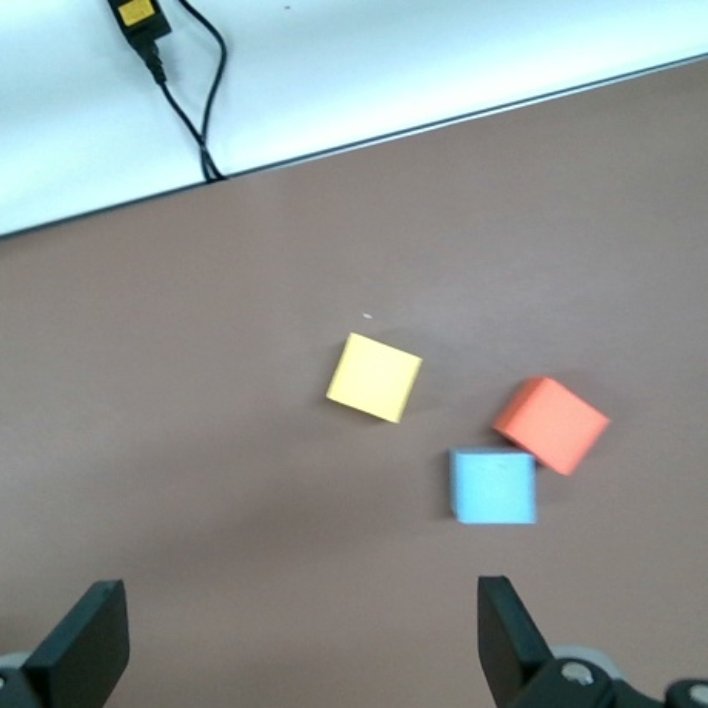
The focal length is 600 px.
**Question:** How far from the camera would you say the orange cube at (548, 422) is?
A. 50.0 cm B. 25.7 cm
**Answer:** A.

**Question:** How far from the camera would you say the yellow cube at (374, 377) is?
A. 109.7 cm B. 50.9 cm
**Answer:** B.

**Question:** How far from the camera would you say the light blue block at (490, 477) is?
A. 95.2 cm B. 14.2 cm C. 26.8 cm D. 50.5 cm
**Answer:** D.

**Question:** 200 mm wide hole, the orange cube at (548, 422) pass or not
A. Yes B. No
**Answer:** A.

